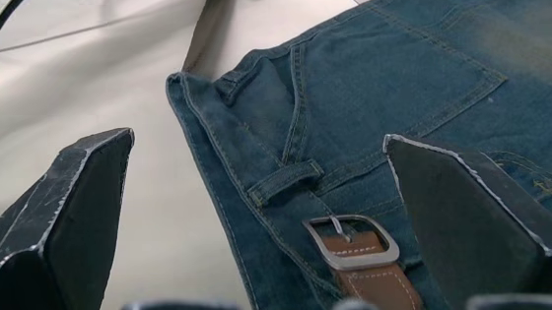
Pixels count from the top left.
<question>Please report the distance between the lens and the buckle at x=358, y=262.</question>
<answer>Maybe 181 mm.</answer>
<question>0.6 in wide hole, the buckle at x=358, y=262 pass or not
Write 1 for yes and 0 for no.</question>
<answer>0</answer>
